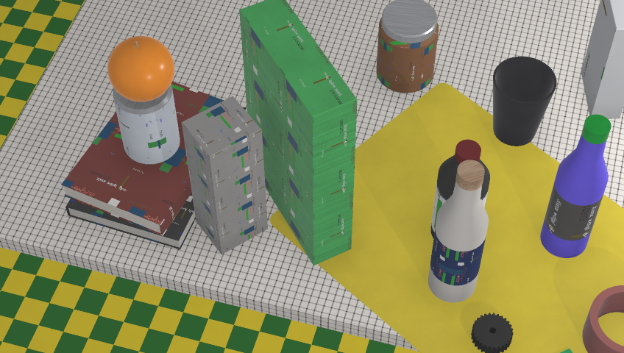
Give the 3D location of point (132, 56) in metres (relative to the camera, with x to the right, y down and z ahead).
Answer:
(-0.214, -0.143, 1.390)

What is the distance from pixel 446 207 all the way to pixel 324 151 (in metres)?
0.157

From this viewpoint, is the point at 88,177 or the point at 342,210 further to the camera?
the point at 88,177

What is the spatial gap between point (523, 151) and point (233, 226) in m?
0.418

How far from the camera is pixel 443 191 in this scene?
141.5cm

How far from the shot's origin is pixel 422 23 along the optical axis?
5.170 feet

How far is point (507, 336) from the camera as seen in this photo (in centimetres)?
140.1

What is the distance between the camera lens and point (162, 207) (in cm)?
148.3

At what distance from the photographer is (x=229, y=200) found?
4.645 ft

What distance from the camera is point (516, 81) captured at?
158.5cm

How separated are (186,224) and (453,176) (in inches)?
13.80

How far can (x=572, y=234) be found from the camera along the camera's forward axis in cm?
144.4

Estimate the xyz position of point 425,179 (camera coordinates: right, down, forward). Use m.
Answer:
(0.152, 0.003, 1.564)

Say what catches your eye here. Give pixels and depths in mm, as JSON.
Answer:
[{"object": "bottle", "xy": [459, 237], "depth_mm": 1337}, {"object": "box", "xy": [301, 127], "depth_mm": 1299}]

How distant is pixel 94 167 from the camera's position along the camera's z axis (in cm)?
152.1

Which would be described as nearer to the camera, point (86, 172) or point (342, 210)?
point (342, 210)

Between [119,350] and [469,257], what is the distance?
1141mm

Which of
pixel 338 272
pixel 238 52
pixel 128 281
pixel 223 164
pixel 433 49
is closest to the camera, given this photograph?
pixel 223 164
